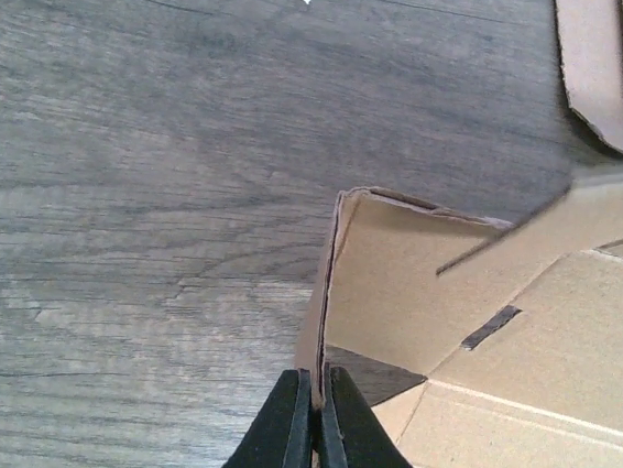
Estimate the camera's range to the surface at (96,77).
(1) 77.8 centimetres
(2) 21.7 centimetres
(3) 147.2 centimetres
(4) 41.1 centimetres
(2) 21.7 centimetres
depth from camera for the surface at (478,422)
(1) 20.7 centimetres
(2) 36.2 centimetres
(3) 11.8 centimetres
(1) 20.7 centimetres
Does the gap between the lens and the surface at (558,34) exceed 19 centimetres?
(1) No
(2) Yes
(2) Yes
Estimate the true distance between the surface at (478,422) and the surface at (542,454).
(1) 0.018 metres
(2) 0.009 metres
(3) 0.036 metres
(3) 0.036 metres
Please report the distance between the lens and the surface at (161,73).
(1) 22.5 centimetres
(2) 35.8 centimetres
(1) 22.5 centimetres
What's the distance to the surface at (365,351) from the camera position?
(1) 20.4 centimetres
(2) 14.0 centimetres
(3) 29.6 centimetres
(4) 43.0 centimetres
(1) 20.4 centimetres
